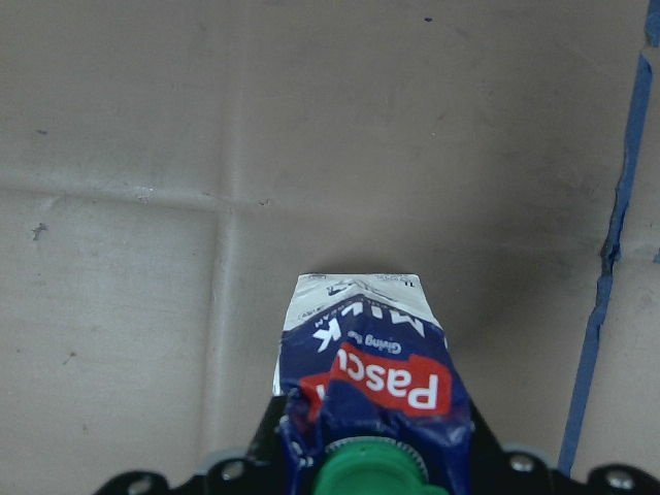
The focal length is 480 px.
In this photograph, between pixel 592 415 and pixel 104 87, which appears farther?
pixel 592 415

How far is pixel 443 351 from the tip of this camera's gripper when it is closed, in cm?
3.5

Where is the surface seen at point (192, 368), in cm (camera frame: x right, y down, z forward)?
(-9.1, 7.8, 31.3)

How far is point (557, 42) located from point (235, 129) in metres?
0.194

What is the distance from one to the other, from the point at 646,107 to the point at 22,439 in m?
0.452

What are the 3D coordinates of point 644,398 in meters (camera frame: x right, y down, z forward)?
(0.201, 0.096, 0.306)

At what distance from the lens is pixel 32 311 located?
31.1cm

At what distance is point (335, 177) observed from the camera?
0.291 m

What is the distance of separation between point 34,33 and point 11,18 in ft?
0.053

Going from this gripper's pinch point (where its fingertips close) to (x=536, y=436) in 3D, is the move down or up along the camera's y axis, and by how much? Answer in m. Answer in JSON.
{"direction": "down", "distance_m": 0.065}

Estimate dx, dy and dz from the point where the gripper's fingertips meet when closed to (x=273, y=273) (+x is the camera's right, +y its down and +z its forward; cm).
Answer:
(-4.8, -4.2, 14.1)

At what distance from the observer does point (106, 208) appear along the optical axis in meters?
0.298

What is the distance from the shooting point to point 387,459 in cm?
11.8

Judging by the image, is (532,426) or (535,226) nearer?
(535,226)

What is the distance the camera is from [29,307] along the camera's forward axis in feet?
1.019

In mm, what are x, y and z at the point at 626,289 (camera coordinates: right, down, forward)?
(182, 25, 295)

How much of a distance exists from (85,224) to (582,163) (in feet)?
1.005

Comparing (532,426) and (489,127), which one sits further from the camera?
(532,426)

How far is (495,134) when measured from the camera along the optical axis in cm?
28.3

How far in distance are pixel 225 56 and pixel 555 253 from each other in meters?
0.231

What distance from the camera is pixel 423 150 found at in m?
0.286

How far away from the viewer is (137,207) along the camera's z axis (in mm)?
298

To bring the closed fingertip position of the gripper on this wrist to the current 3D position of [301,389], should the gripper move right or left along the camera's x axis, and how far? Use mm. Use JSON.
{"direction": "left", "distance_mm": 21}

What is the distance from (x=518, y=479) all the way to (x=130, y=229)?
0.265 meters

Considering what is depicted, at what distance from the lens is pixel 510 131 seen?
283mm
